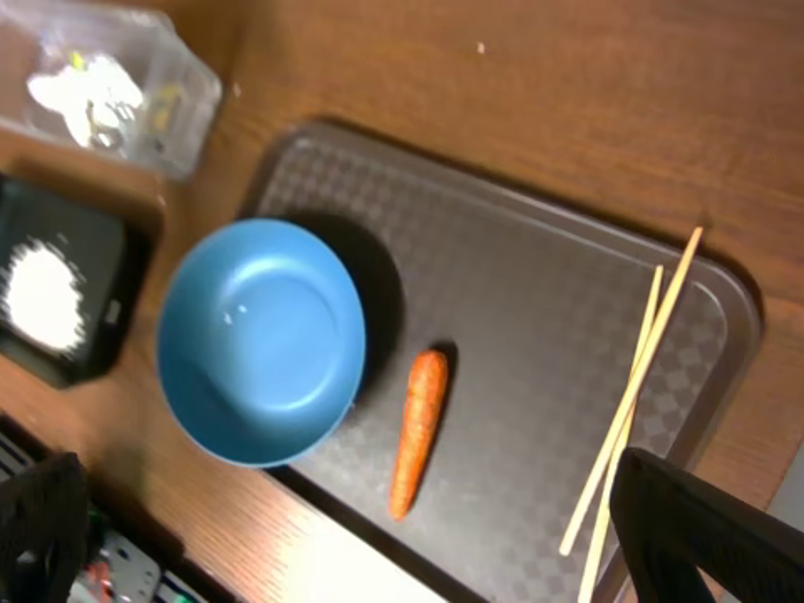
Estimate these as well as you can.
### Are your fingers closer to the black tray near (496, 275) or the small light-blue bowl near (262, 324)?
black tray

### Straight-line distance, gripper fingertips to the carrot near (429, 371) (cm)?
32.1

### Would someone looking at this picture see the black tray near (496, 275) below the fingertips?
no

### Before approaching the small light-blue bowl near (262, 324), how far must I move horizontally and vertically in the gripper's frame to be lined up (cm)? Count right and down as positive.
[-7.1, 15.6]

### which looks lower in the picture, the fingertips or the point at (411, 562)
the point at (411, 562)

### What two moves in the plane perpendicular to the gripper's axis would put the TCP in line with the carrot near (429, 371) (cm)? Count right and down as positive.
[6.8, 14.7]

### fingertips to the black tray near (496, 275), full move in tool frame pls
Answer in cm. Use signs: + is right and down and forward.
[12.1, 8.7, 31.9]

